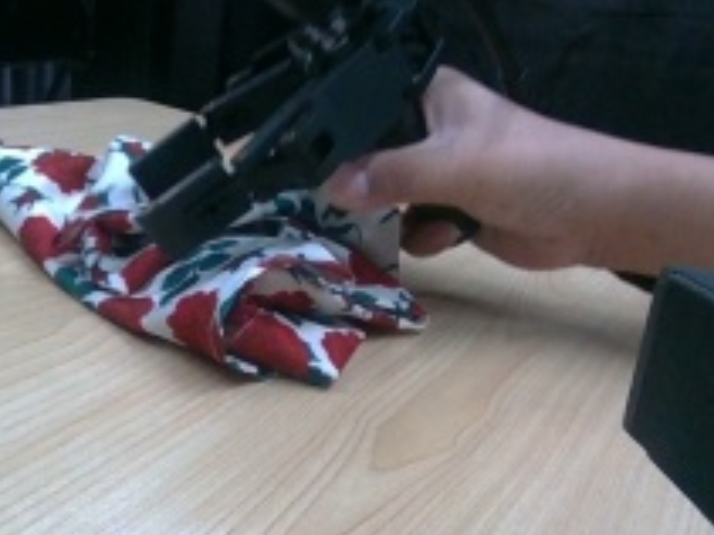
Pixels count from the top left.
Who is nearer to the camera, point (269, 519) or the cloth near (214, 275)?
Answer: point (269, 519)
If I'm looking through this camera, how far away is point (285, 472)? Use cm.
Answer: about 21.5 cm
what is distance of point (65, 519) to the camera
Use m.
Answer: about 0.177 m
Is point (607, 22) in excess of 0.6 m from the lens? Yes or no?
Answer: yes
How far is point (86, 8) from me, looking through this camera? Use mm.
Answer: about 1142 mm
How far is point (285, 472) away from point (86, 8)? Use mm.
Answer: about 1127 mm
